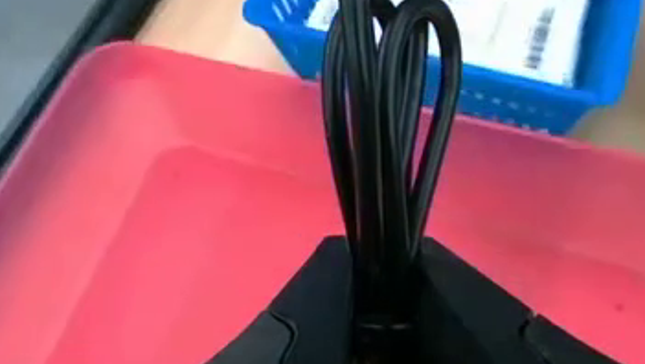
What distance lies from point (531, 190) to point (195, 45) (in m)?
0.20

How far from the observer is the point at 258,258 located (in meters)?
0.26

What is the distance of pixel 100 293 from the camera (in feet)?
0.87

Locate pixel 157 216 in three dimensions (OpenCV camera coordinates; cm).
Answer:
(-7.8, 1.6, 27.8)

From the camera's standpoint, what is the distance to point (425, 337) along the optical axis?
0.09 m

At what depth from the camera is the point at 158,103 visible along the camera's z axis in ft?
0.87

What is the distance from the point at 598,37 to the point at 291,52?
13.1 centimetres

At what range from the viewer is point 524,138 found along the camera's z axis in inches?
8.01

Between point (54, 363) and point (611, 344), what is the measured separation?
0.740 feet

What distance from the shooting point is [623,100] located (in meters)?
0.28

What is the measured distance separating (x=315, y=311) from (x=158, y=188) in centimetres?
22.4

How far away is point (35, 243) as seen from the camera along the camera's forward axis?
24.4cm

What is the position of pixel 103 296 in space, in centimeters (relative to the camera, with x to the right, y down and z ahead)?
(-9.8, 5.1, 26.3)

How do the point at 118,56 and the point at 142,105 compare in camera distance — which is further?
the point at 142,105

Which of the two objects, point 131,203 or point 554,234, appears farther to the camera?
point 131,203

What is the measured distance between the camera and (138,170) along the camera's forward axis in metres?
0.28

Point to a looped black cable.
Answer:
(384, 83)

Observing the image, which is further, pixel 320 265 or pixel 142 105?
pixel 142 105
